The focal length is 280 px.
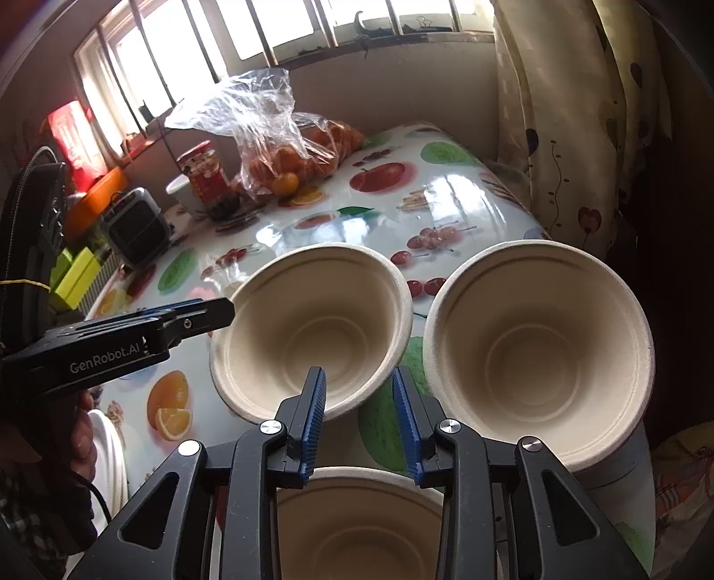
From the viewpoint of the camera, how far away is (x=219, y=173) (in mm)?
369

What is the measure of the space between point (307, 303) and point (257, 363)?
60 millimetres

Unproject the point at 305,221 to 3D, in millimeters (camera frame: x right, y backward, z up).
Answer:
(-64, -327, 101)

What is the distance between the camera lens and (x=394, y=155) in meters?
0.391

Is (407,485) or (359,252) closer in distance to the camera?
(407,485)

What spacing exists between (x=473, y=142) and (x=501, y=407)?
0.627 meters

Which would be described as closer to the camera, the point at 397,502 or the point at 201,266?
the point at 397,502

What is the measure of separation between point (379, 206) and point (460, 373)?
0.230 m

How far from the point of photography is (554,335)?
144 mm

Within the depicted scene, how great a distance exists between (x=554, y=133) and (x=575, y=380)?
361 mm

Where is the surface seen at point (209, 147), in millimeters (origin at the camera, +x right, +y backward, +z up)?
(-233, -337, 245)

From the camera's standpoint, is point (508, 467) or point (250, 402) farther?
point (250, 402)

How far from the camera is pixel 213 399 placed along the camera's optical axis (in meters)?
0.196

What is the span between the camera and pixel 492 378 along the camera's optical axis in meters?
0.148

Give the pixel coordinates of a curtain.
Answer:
(576,111)

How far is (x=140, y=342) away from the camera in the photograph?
0.083m

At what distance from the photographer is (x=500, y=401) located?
0.138m

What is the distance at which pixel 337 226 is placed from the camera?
0.986ft
